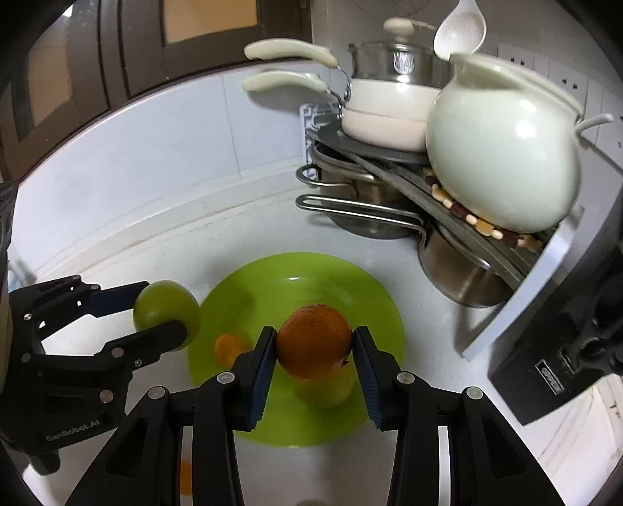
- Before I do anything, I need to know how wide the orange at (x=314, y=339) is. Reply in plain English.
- The orange at (x=314, y=339): about 3.6 cm.
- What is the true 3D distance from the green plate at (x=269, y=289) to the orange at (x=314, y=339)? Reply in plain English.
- My estimate is 18.8 cm.
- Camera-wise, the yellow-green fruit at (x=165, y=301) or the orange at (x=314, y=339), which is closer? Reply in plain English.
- The orange is in front.
